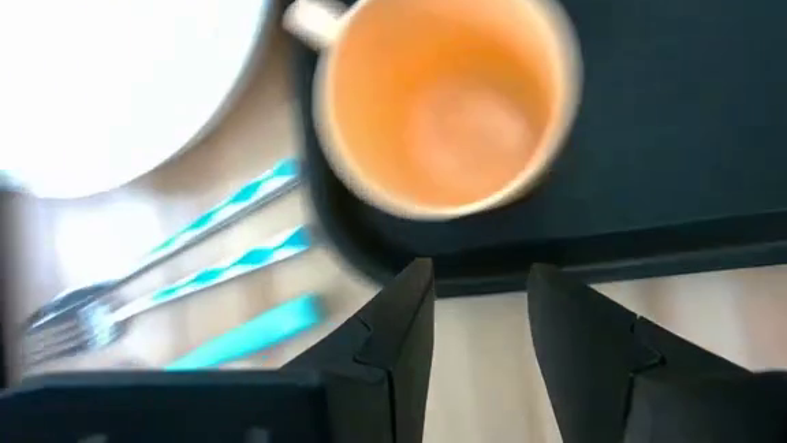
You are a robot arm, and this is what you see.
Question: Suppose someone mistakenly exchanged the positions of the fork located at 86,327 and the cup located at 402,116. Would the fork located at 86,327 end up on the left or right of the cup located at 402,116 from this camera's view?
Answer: right

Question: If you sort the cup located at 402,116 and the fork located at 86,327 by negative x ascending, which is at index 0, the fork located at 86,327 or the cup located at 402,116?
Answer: the cup

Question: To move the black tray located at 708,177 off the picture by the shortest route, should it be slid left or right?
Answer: right

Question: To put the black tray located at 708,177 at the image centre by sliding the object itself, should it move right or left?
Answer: left

